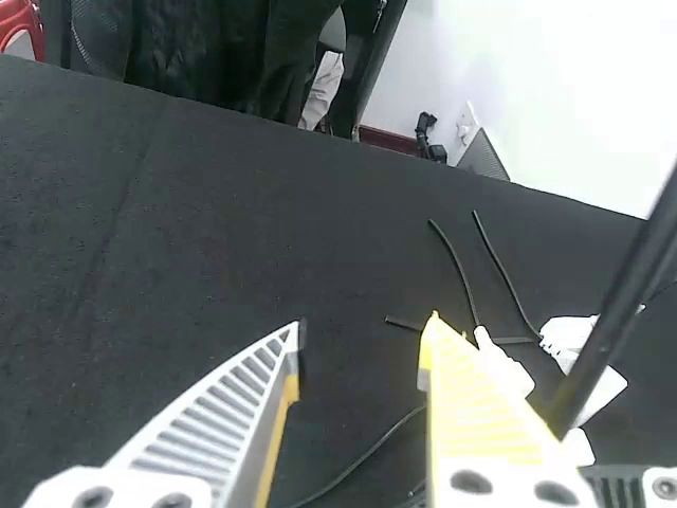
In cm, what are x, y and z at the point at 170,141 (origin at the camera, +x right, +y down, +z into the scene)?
(-13.4, -9.2, 41.1)

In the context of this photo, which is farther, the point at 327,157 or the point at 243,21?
the point at 243,21

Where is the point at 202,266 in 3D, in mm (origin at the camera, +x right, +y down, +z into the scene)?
(-86, 12, 332)

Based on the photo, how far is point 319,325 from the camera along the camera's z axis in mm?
327

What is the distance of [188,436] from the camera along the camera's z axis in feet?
0.28

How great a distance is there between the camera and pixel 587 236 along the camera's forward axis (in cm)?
51.4

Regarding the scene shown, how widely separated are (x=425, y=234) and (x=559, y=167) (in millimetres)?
665

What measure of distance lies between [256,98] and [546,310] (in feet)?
1.58

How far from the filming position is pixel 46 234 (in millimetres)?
311

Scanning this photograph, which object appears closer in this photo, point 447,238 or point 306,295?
point 306,295

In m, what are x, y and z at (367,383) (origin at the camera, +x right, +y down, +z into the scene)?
(0.025, 0.086, 0.308)

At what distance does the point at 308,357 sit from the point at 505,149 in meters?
0.99

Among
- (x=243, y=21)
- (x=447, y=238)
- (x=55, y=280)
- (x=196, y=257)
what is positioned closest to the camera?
(x=55, y=280)

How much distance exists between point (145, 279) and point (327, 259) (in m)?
0.13

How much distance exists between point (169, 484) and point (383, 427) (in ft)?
0.78

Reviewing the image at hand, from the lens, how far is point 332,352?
12.43 inches

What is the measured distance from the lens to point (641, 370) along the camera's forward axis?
397 mm

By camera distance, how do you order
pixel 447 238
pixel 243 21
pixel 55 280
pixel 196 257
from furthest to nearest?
1. pixel 243 21
2. pixel 447 238
3. pixel 196 257
4. pixel 55 280

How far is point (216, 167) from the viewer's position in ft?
1.33

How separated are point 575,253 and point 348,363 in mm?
299

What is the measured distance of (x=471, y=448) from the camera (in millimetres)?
83

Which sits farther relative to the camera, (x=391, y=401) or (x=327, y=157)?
(x=327, y=157)

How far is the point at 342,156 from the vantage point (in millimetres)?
474
